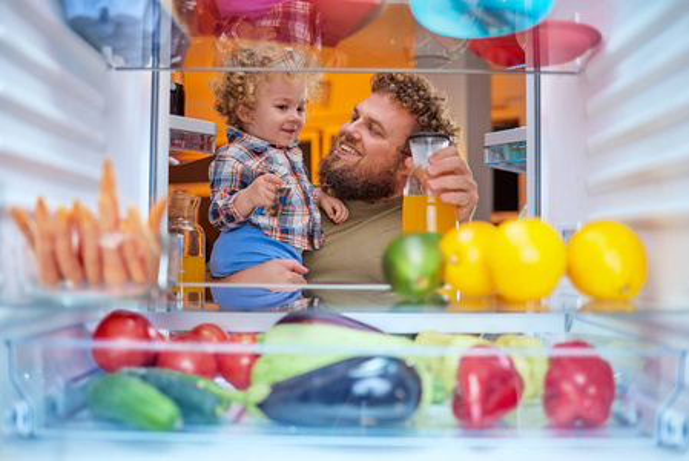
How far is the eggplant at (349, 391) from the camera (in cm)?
65.9
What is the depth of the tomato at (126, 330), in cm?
76.4
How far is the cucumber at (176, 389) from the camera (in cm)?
67.6
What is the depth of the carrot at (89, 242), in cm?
67.5
